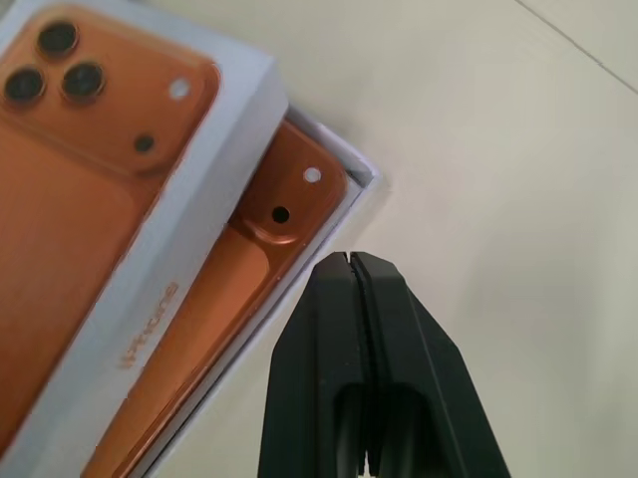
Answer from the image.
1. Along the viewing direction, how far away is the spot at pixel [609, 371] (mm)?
185mm.
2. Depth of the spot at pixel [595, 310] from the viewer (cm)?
I'd estimate 18.9cm.
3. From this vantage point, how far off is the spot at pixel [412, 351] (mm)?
Around 62mm.
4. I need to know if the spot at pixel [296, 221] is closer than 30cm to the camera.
Yes.
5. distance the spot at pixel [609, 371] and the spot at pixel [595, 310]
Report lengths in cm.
Around 2.9cm, point to point.
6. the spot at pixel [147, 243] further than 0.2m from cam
No.
